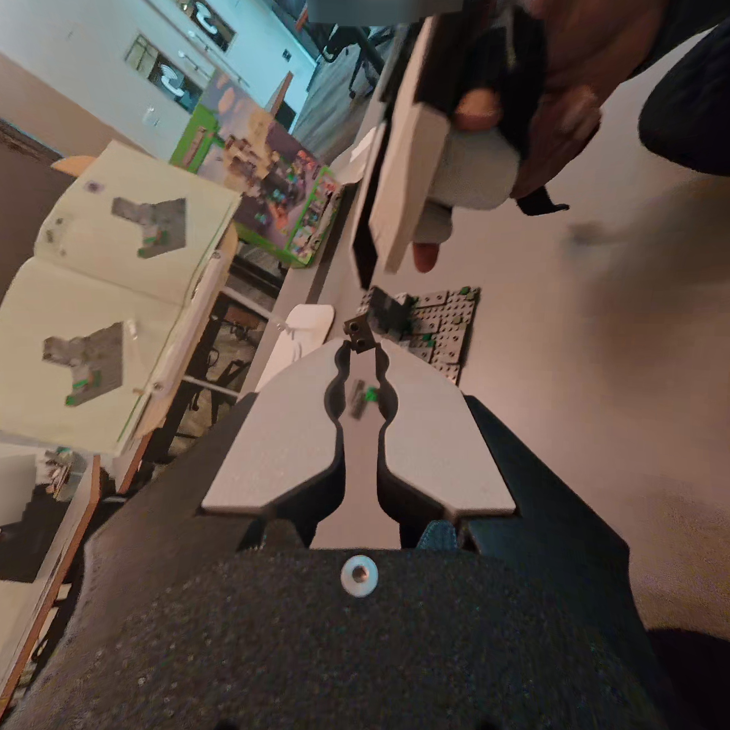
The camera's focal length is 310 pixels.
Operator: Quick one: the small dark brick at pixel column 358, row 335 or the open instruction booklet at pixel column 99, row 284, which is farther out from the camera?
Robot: The open instruction booklet is farther.
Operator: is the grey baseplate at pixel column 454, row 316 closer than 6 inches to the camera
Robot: No.
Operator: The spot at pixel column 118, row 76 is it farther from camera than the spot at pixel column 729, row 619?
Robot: Yes.
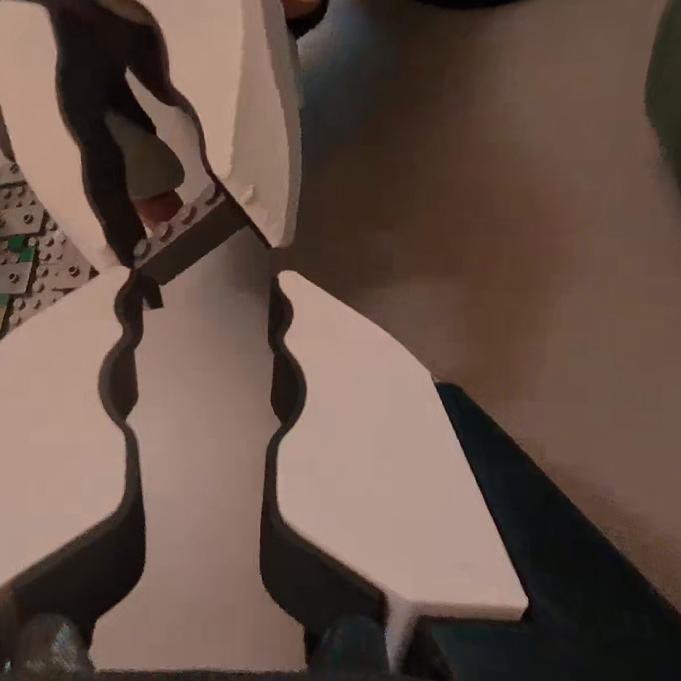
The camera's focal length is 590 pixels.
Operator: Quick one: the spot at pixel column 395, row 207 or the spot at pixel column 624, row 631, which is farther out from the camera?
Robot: The spot at pixel column 395, row 207 is farther.
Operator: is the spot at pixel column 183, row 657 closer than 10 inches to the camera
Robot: Yes.
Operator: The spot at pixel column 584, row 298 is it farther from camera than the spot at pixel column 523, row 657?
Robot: Yes.
